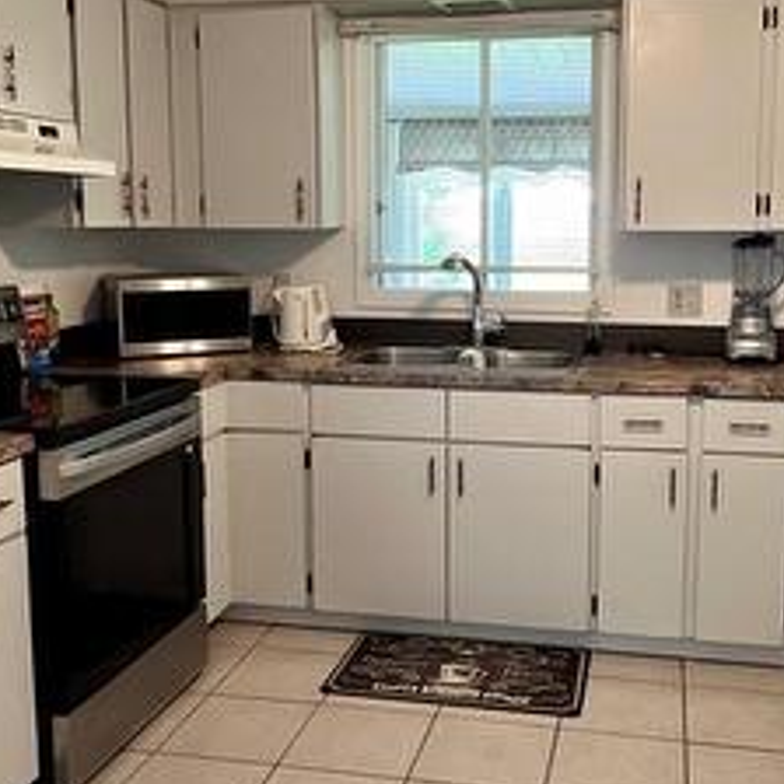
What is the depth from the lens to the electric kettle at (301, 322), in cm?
368.4
